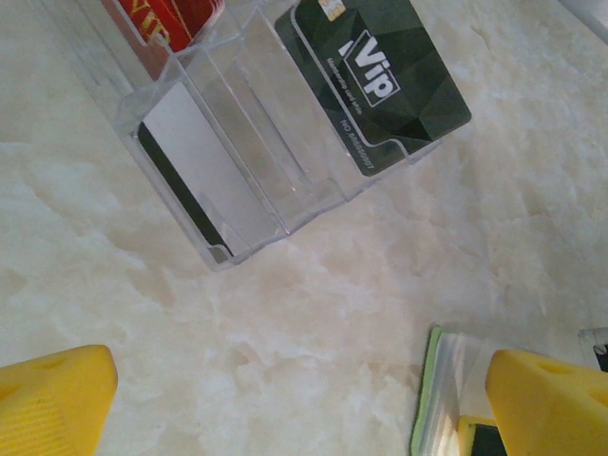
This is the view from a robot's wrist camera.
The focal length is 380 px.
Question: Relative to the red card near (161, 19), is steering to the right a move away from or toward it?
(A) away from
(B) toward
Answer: (A)

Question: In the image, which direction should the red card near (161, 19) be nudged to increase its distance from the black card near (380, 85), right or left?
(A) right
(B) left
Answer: (B)

